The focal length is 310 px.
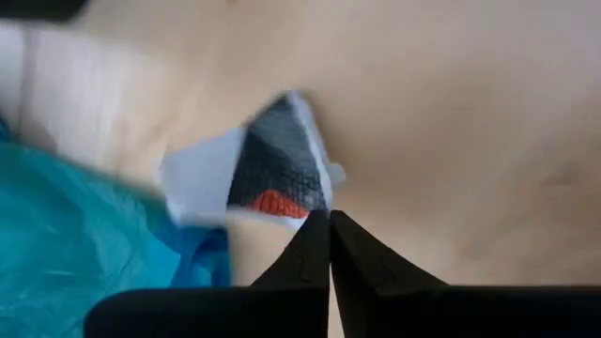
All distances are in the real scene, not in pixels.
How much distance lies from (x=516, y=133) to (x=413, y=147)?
1.31 inches

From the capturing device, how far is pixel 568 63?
3.65 inches

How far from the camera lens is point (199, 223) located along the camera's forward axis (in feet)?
0.527

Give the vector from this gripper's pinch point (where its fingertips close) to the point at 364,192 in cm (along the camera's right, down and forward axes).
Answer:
(1.6, -1.0, 1.9)

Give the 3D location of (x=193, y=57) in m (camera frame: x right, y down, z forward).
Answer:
(-0.054, -0.057, 0.151)

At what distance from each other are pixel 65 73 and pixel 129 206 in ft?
0.332

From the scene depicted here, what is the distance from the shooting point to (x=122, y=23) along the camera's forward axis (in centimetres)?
16.6

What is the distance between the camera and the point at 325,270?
2.49 inches

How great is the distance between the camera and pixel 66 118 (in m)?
0.206

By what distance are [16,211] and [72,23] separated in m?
0.120

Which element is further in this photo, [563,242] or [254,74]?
[254,74]

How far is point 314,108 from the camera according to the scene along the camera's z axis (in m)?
0.130

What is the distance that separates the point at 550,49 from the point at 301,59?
0.280ft

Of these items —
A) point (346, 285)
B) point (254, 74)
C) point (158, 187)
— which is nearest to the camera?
point (346, 285)

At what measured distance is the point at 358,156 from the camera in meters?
0.126

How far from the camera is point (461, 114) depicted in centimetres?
10.7

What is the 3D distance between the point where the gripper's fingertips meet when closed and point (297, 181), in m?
0.029

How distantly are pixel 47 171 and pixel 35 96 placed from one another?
0.189 ft

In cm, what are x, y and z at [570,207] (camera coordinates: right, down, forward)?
(8.9, 1.2, 10.0)

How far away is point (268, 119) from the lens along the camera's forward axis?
137 mm

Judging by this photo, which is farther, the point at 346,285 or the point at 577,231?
the point at 577,231

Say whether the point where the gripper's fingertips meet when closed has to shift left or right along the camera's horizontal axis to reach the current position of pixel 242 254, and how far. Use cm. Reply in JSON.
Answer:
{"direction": "left", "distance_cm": 4.3}

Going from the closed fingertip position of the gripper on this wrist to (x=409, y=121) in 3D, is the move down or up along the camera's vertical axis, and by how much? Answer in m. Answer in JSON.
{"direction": "up", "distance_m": 0.038}

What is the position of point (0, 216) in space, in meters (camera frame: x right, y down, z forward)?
(-0.184, 0.027, 0.183)

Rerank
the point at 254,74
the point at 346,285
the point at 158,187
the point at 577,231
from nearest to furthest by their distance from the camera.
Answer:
1. the point at 346,285
2. the point at 577,231
3. the point at 254,74
4. the point at 158,187

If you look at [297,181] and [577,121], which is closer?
[577,121]

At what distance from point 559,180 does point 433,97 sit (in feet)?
0.161
